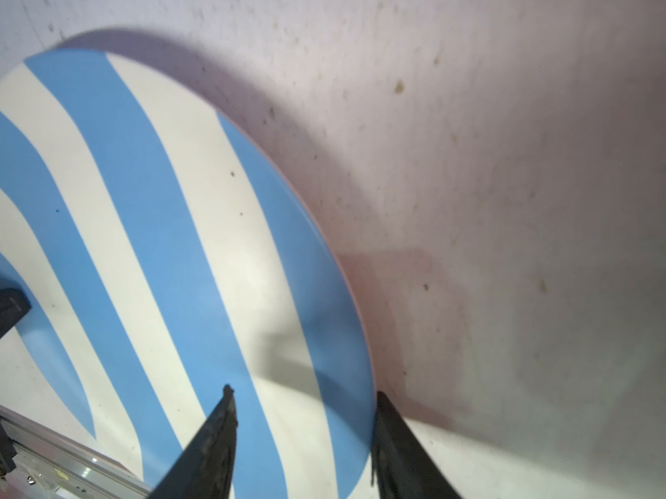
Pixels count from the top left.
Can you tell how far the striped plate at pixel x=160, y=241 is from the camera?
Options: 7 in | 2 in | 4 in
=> 4 in
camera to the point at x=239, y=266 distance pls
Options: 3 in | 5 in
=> 3 in
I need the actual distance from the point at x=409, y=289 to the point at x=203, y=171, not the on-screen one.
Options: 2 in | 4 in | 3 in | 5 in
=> 3 in
